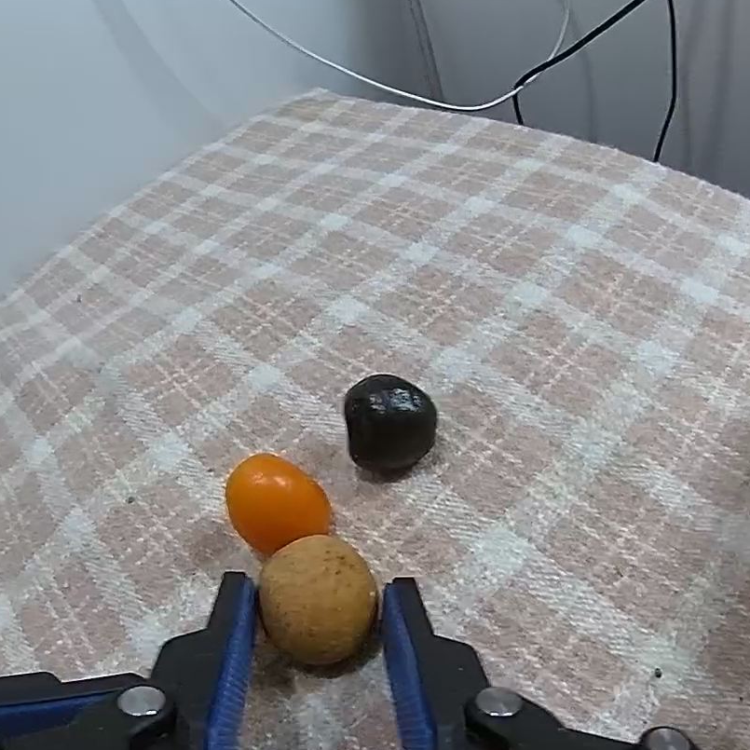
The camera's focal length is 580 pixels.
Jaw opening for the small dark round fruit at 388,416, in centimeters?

2.3 centimeters

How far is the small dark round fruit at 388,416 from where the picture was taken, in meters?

0.140 meters

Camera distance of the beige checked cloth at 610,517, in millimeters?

125 millimeters

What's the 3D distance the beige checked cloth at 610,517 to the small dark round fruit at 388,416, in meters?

0.061 meters

